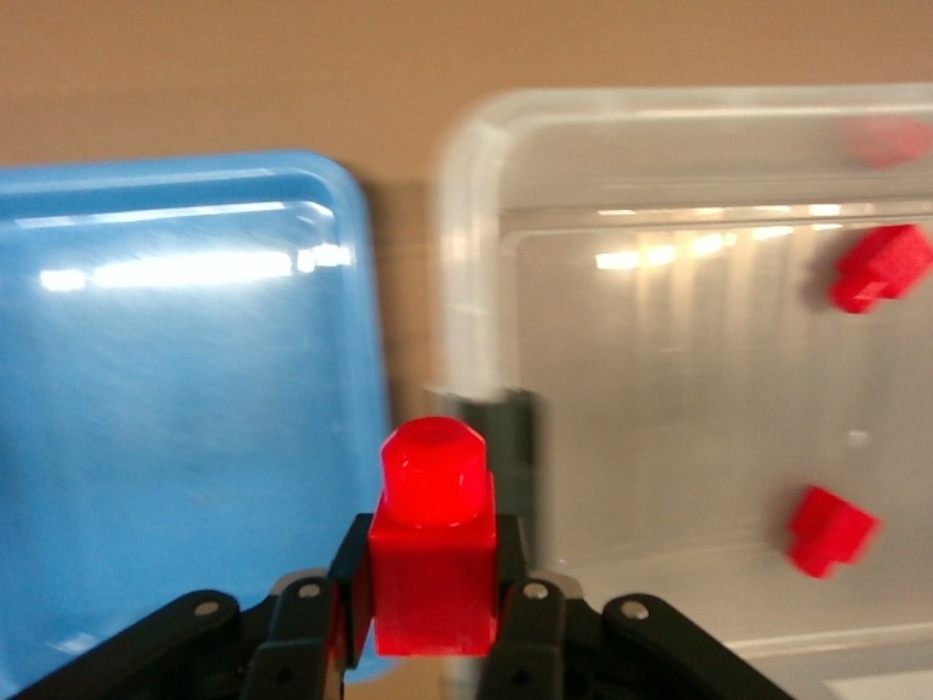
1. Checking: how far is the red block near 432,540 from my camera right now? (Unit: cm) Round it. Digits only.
14
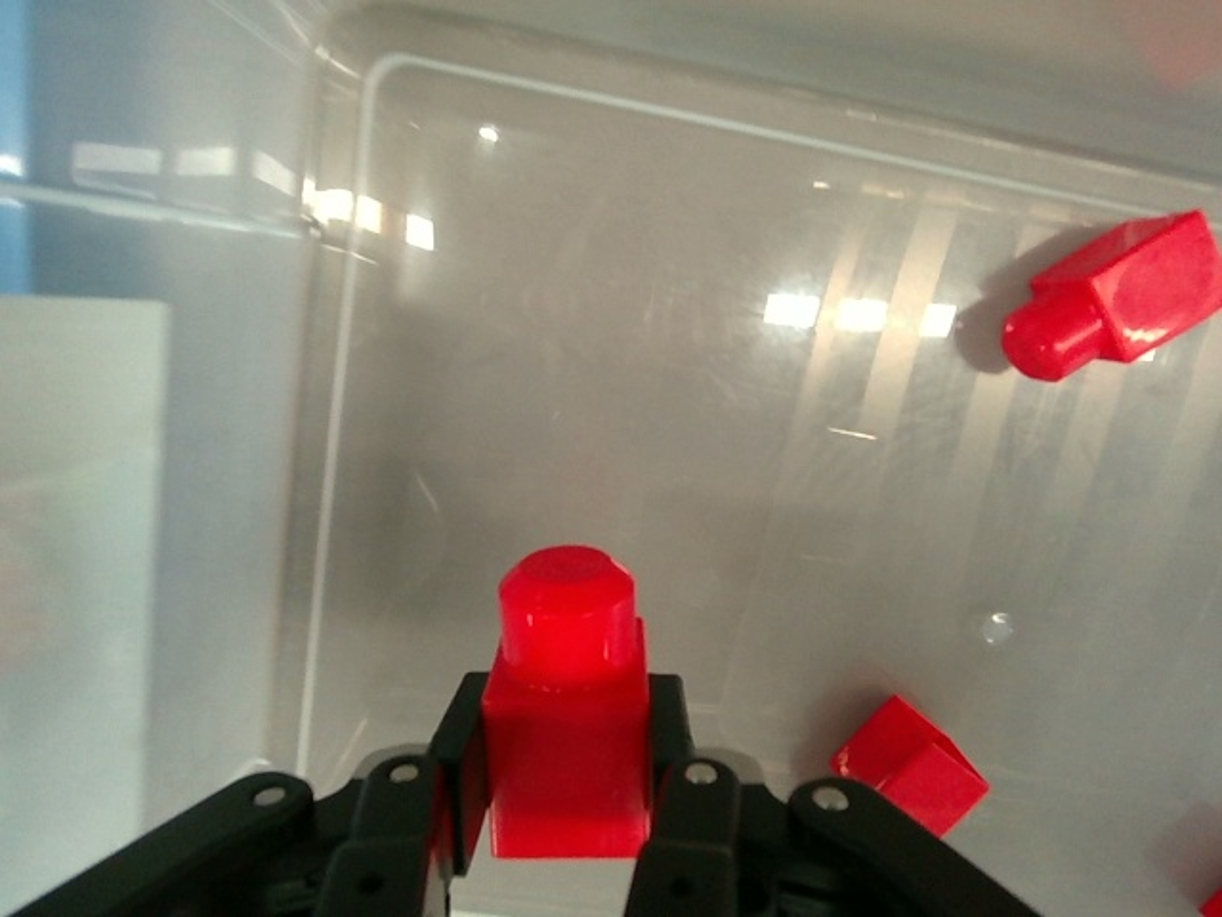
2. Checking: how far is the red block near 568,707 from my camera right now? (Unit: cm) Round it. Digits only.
14
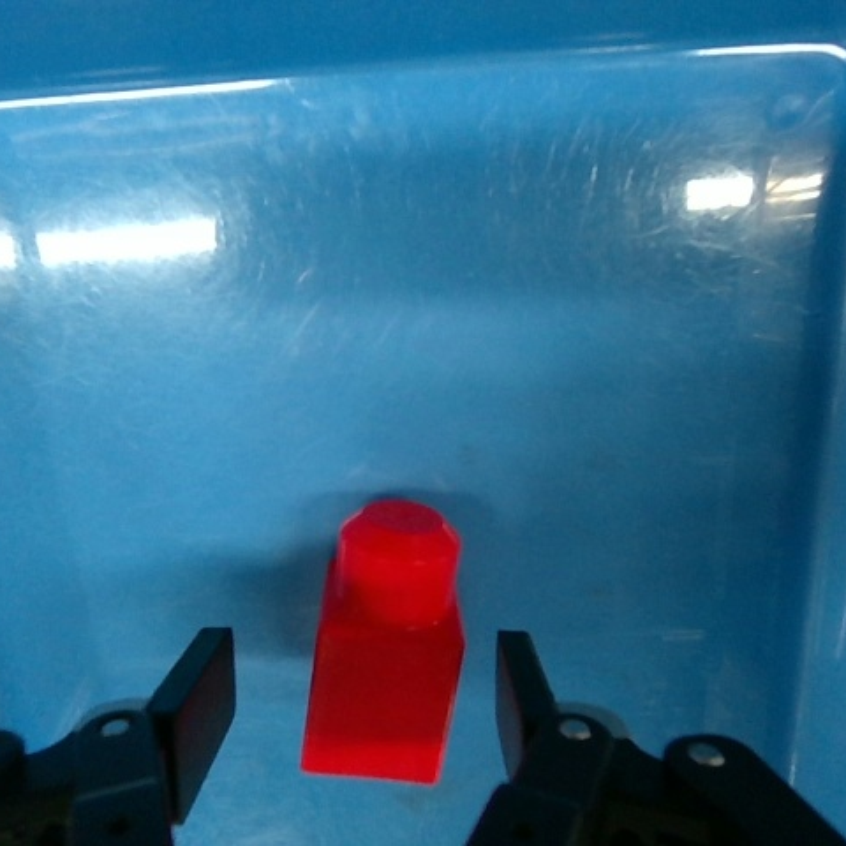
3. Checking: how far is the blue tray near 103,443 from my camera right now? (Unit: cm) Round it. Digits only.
16
